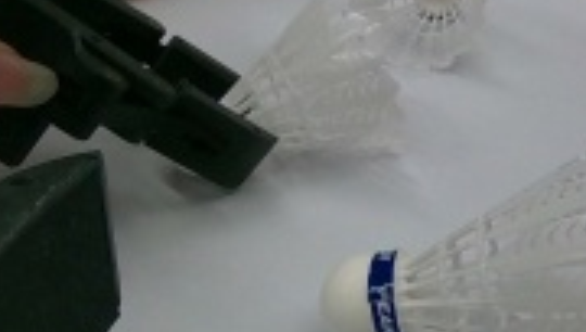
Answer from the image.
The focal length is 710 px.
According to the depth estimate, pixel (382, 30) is 0.33 m from the camera.
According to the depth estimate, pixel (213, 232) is 0.24 m from the camera.
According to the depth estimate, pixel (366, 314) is 0.18 m from the camera.
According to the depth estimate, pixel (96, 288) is 0.09 m from the camera.
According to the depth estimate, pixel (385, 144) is 0.27 m from the camera.
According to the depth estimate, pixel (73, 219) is 0.09 m from the camera.
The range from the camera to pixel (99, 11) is 0.25 m.
